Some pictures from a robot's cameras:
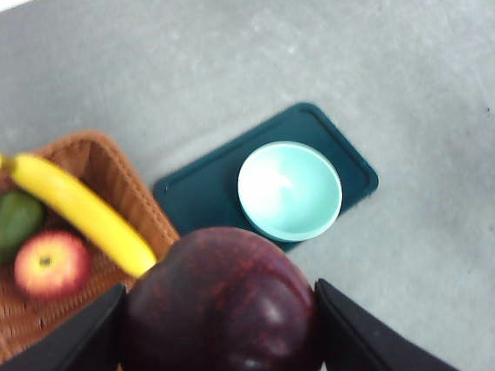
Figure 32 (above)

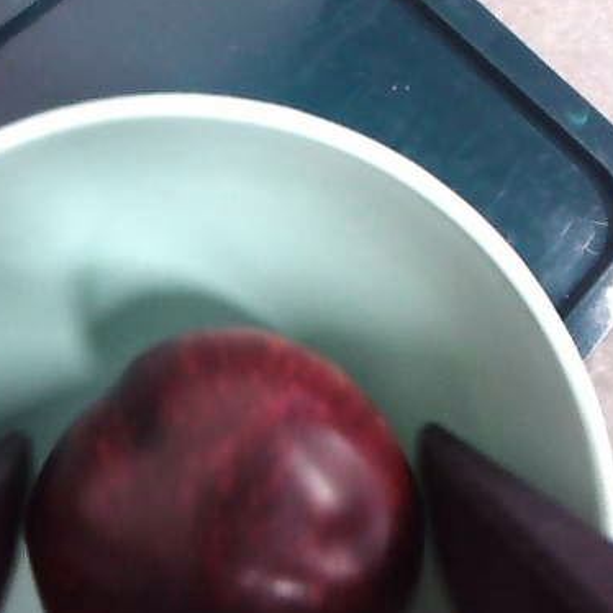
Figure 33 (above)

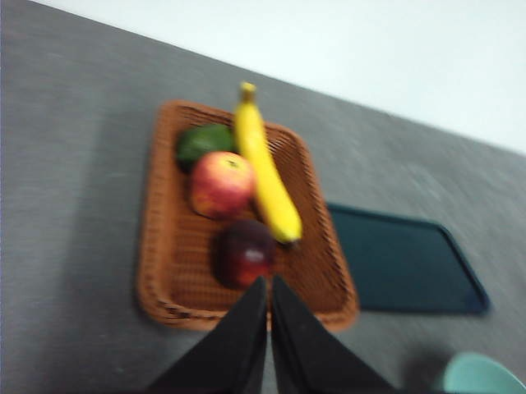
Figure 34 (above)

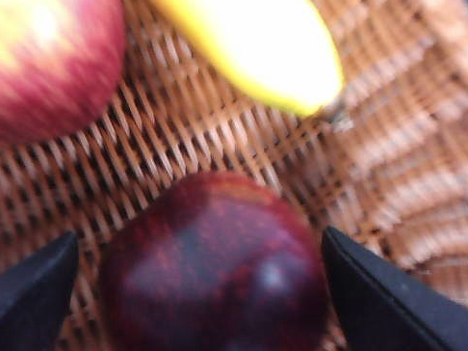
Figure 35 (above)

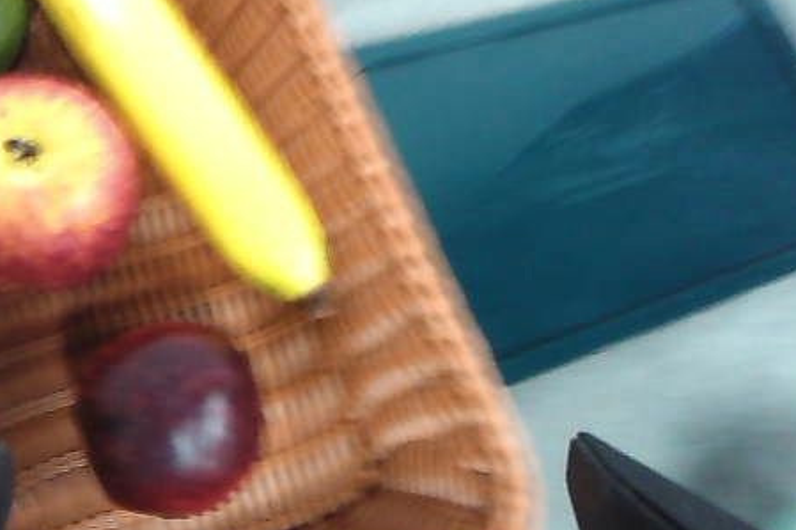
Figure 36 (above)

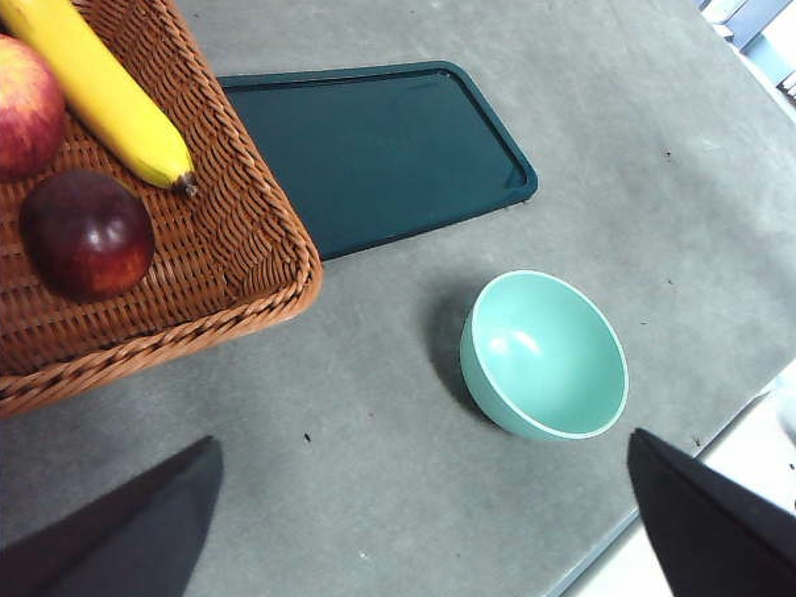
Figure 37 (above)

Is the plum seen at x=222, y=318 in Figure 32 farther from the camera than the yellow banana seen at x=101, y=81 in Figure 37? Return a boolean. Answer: false
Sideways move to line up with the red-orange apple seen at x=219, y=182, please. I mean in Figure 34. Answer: 0.050 m to the left
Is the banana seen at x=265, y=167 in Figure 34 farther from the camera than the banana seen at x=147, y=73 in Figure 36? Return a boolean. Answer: true
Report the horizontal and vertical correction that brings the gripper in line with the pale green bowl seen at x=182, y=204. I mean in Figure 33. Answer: 0.009 m to the left, then 0.033 m up
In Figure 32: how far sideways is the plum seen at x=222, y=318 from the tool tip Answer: 0.001 m to the left
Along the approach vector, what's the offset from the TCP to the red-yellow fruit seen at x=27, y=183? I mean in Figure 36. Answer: 0.128 m
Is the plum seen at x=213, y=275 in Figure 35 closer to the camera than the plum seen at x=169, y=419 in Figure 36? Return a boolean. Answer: true
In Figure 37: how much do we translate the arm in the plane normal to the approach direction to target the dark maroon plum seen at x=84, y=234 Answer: 0.161 m to the left, then 0.004 m up
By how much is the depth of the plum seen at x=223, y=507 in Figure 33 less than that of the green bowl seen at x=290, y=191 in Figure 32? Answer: 0.416 m
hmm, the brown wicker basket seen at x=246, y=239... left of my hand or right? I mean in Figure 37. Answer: left
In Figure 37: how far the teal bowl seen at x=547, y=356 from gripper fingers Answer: 0.336 m
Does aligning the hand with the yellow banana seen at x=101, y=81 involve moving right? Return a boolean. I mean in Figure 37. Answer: false
